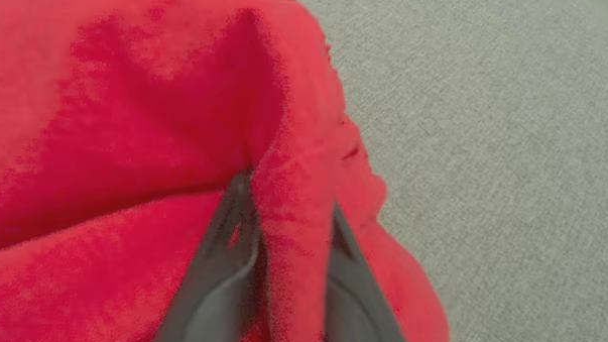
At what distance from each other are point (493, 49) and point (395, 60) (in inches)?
3.04

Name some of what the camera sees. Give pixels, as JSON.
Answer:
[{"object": "garment", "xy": [72, 117]}]

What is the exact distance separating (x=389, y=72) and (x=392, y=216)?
9.0 cm

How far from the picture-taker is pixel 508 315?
0.195 m

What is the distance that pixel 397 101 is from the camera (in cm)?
24.5

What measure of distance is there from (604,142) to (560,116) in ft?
0.093

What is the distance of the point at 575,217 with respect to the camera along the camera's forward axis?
241 millimetres

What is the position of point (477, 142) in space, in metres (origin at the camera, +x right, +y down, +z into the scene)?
(0.084, -0.014, 0.246)

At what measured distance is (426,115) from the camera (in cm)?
24.5

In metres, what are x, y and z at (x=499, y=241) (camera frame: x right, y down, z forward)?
(0.082, 0.030, 0.214)

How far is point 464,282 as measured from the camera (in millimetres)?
195

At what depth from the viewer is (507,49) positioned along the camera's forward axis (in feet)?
1.017

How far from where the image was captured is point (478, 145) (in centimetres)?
24.6

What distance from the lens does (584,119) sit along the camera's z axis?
29.2cm
